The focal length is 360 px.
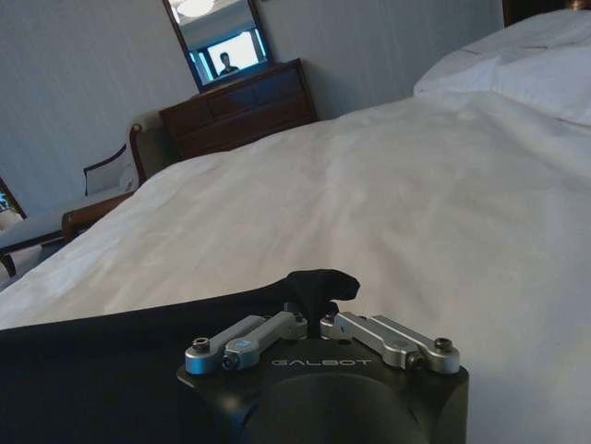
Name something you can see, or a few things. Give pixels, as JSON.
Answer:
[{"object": "clothes", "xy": [102, 364]}]

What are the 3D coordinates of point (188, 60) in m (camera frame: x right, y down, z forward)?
(-0.856, -1.369, 3.000)

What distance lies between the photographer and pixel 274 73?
2.587 m

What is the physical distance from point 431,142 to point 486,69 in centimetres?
35.4

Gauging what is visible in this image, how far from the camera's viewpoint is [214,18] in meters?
2.880

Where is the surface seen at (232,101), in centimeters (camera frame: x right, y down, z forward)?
(-44.1, -92.0, 268.9)

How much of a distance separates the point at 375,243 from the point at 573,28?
0.771 m

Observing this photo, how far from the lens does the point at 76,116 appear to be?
131.37 inches

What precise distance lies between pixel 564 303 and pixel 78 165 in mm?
4052

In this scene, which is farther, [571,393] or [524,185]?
[524,185]

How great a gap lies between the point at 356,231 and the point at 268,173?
410mm

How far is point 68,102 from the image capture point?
329.0 centimetres

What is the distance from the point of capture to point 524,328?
0.752 feet

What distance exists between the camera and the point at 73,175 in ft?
11.738

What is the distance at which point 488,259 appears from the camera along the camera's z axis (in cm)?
29.3

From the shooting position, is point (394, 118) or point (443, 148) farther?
point (394, 118)

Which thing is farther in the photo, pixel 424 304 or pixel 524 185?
pixel 524 185

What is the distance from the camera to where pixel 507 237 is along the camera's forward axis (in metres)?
0.308
